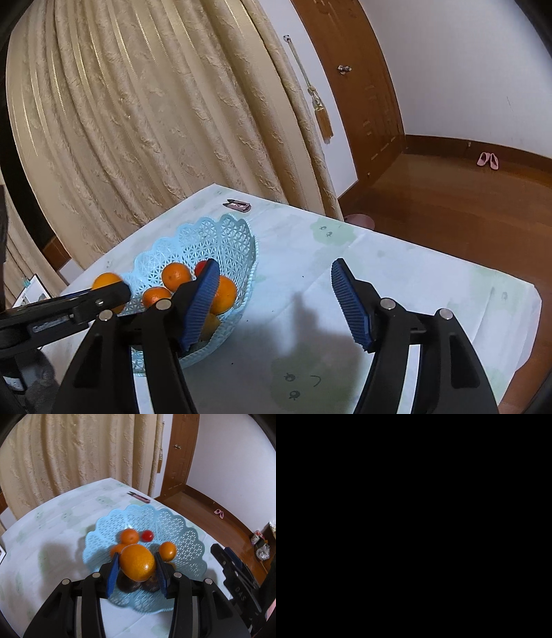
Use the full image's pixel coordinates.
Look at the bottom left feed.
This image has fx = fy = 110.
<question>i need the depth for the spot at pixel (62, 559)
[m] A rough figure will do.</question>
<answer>About 0.18 metres.</answer>
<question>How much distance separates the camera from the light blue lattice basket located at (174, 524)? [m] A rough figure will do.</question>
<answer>About 0.23 metres.</answer>
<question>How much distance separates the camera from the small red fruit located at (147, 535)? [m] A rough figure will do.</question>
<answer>About 0.22 metres.</answer>
